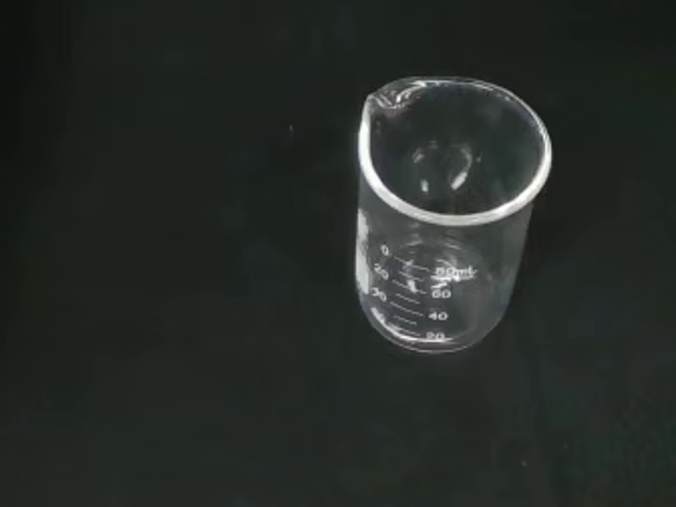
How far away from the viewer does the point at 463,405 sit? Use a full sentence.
The depth at the point at 463,405 is 38.5 centimeters.
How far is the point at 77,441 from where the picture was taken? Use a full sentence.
The camera's distance to the point at 77,441 comes out to 37.7 centimeters.
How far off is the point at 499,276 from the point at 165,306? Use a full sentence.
The segment joining the point at 165,306 and the point at 499,276 has a length of 11.0 centimeters.
